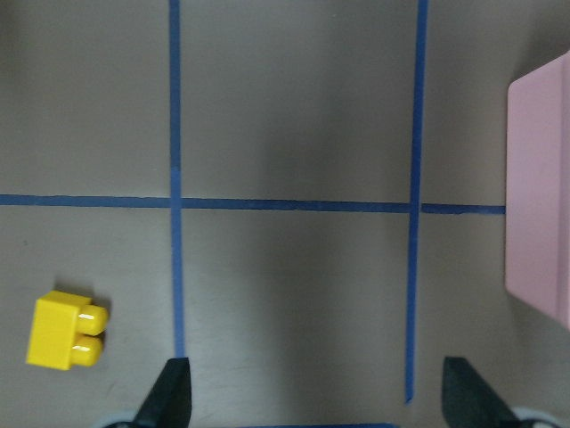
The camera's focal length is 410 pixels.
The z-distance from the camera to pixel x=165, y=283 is 16.3 inches.
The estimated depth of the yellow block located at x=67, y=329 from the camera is 15.0 inches.
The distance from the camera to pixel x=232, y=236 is 16.3 inches.
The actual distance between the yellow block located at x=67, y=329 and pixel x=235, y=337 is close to 6.2 inches.
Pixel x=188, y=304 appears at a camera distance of 16.4 inches.
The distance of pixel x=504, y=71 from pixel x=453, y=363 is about 15.1 inches.
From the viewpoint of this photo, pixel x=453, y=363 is 5.4 inches away.
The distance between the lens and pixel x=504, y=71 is 16.6 inches.
